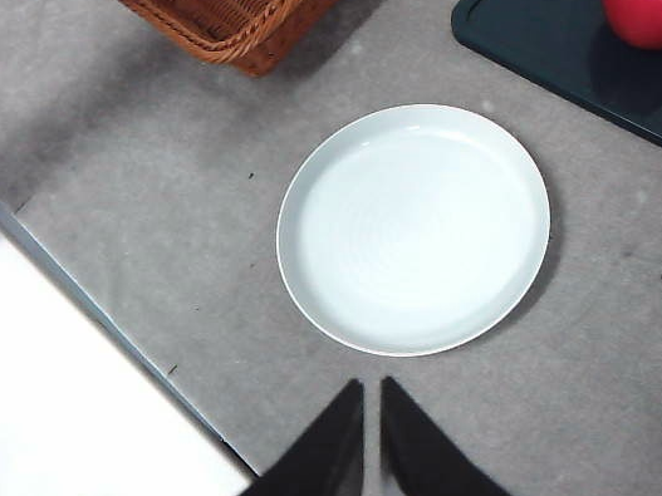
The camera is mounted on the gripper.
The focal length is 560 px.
* **3D distance between pixel (554, 450) and pixel (278, 178):** 27.2 cm
* **pixel (226, 281) z distance from camera:** 42.4 cm
* **pixel (554, 450) depth (from camera):** 31.7 cm
* **camera range to pixel (241, 196):** 44.9 cm
